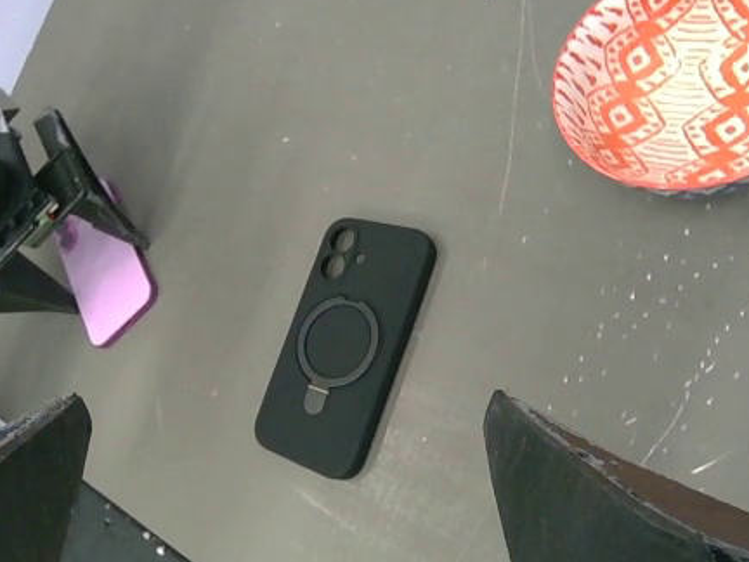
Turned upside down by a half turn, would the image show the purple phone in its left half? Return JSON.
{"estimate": "no"}
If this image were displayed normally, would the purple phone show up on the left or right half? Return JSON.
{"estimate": "left"}
